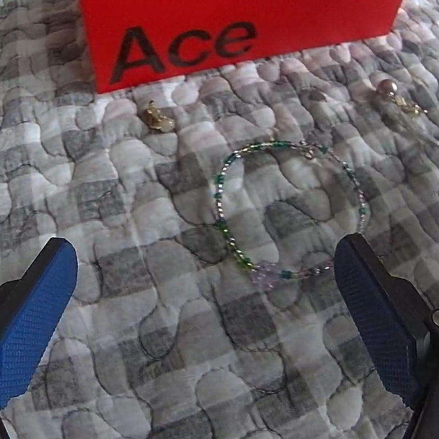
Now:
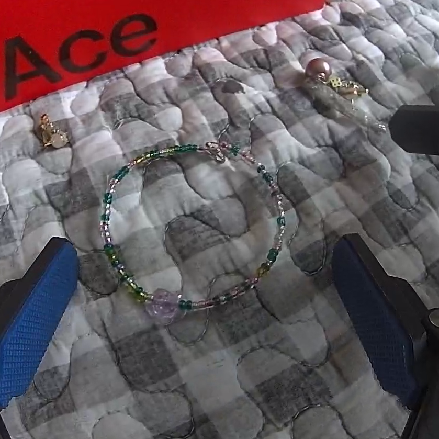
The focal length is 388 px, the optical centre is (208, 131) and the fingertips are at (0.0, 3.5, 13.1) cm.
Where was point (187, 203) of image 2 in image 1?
[284, 190]
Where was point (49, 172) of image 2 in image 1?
[157, 153]
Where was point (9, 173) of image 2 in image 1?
[118, 151]
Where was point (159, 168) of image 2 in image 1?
[258, 158]
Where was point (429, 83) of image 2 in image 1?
out of view
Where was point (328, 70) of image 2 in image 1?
[396, 90]
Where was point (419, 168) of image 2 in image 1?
out of view
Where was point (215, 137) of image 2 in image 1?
[303, 137]
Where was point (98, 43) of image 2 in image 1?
[204, 43]
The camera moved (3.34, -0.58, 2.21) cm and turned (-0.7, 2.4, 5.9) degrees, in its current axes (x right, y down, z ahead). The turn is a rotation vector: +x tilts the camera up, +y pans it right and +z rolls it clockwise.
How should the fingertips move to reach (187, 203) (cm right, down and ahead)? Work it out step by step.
Match in image 1: (284, 190)
Lens distortion: small
Without the rotation = (284, 190) rotated by (0.7, -2.4, -5.9) degrees = (273, 178)
Parallax in x = 273 - 187 = 86 px
Pixels from centre = 273 - 208 = 65 px
Depth = (focal length · move right - pixels from centre · move ahead) / parallax = (388 · 3.34 - 65 · 2.21) / 86 = (1295.92 - 143.65) / 86 = 1152.27 / 86 = 13.4 cm
Right of the camera = (x - centre x) · depth / focal length = (187 - 208) · 13.4 / 388 = -0.7 cm
Down from the camera = (y - centre y) · depth / focal length = (203 - 131) · 13.4 / 388 = 2.5 cm
From the fingertips = (right, down, depth) - fingertips = (-0.7, 2.5, 13.4) - (0.0, 3.5, 13.1) = (-0.7, -1.0, 0.3) cm
Would closing now pinch that exact spot? maybe
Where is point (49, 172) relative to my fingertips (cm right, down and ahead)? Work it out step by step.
Match in image 1: (157, 153)
Lens distortion: too large to triangulate
Estimated depth ≈ 13.7 cm
Right of the camera ≈ -6.0 cm
Down from the camera ≈ 1.6 cm
From the fingertips = (right, down, depth) - fingertips = (-6.0, 1.6, 13.7) - (0.0, 3.5, 13.1) = (-6.0, -1.9, 0.6) cm
Would closing now pinch that exact spot? no
